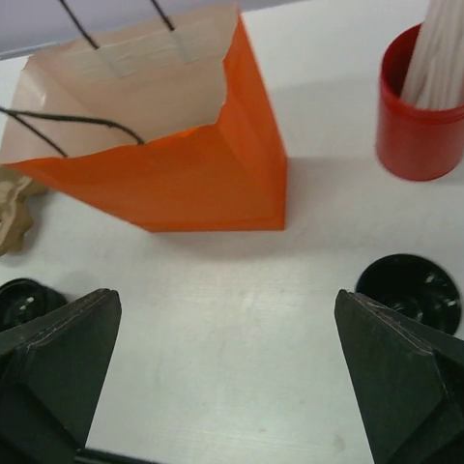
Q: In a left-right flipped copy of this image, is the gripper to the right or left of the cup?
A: Right.
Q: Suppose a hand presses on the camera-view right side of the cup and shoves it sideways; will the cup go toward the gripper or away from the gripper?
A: Toward the gripper.
